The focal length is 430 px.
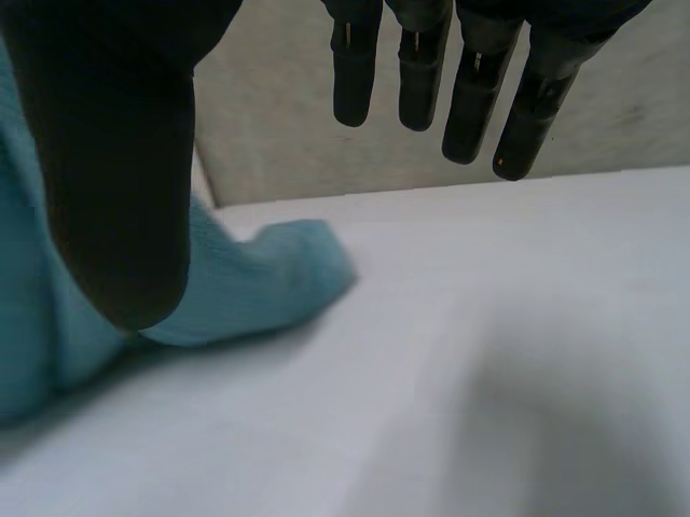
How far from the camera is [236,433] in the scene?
0.283m

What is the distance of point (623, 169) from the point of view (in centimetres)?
57.4

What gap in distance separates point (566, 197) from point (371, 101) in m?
0.338

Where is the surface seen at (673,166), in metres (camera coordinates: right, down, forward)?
(0.432, -0.115, 0.547)

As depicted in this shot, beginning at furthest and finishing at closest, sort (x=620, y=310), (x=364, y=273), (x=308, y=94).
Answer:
(x=308, y=94) > (x=364, y=273) > (x=620, y=310)

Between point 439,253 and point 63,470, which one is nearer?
point 63,470

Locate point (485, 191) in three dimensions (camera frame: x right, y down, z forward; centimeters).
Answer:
(21.4, -9.5, 62.8)

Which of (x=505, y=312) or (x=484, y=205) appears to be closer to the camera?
(x=505, y=312)

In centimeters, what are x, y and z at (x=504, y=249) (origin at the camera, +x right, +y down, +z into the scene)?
(17.4, -0.6, 45.3)

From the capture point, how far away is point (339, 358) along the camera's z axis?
0.331 metres

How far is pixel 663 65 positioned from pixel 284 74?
21.92 inches

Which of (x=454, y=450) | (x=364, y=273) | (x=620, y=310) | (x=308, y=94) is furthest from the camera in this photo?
(x=308, y=94)

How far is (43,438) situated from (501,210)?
0.528 meters

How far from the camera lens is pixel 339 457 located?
0.250 meters

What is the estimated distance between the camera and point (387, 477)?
0.755 ft

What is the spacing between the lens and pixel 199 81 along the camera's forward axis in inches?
33.27

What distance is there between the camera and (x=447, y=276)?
0.417 m

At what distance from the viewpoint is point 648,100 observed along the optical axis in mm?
533

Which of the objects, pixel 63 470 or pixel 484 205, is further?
pixel 484 205

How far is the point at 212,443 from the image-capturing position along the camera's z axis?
0.916ft

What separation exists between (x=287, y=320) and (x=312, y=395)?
3.59 inches

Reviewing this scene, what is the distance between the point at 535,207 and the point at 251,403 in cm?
41.9

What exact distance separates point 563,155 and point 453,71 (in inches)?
7.89
